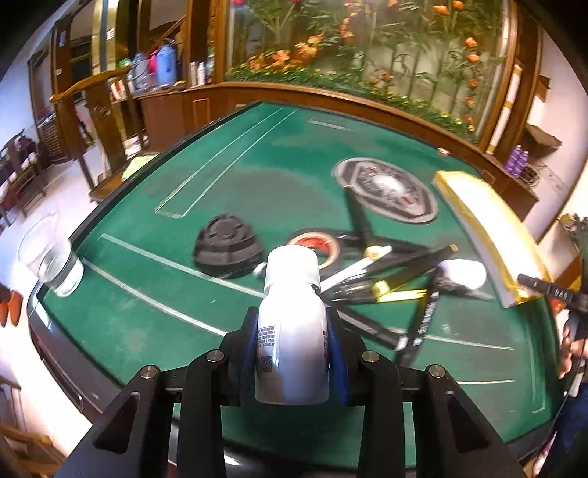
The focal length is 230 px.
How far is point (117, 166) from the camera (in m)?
0.764
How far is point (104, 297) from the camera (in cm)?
16.5
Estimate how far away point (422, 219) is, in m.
0.297
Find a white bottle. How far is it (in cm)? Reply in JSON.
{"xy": [293, 349], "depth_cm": 9.1}
